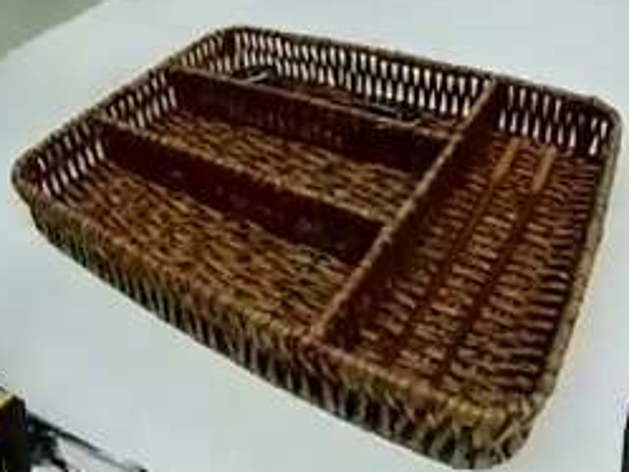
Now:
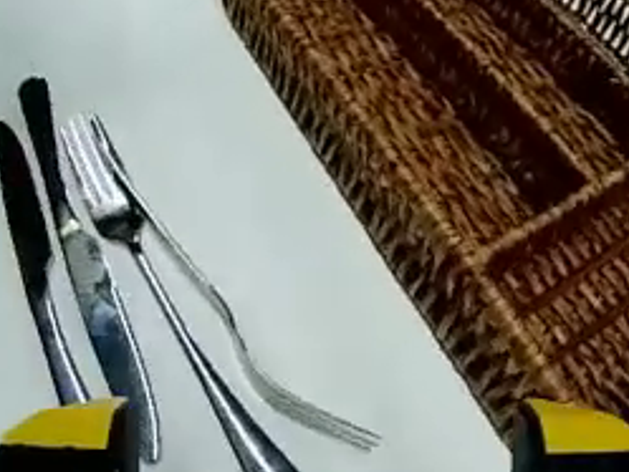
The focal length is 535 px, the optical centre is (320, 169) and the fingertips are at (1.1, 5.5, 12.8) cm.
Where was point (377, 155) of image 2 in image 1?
[200, 295]
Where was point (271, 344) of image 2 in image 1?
out of view
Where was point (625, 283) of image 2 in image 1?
[473, 282]
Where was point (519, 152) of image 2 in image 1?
[323, 232]
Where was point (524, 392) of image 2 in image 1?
[414, 414]
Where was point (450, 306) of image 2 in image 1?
[322, 382]
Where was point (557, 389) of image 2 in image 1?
[440, 397]
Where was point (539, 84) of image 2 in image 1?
[324, 165]
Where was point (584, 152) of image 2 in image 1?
[385, 199]
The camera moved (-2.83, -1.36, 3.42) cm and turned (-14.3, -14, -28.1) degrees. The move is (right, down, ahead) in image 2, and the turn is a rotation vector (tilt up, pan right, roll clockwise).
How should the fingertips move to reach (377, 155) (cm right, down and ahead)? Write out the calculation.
Same point in image 1: (200, 295)
Lens distortion: too large to triangulate
Depth ≈ 22.1 cm
Right of the camera = (x − centre x) × depth ÷ focal length = (377 − 320) × 22.1 ÷ 535 = 2.4 cm
Down from the camera = (y − centre y) × depth ÷ focal length = (155 − 169) × 22.1 ÷ 535 = -0.6 cm
Offset = (right, down, depth) − fingertips = (2.4, -0.6, 22.1) − (1.1, 5.5, 12.8) = (1.3, -6.1, 9.3) cm
Between the fingers? no
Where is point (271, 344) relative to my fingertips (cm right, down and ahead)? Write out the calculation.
Same point in image 1: out of view, so can't triangulate
Depth ≈ 21.5 cm
Right of the camera ≈ -2.0 cm
Down from the camera ≈ 7.4 cm
Offset = (right, down, depth) − fingertips = (-2.0, 7.4, 21.5) − (1.1, 5.5, 12.8) = (-3.1, 1.9, 8.7) cm
Between the fingers? no
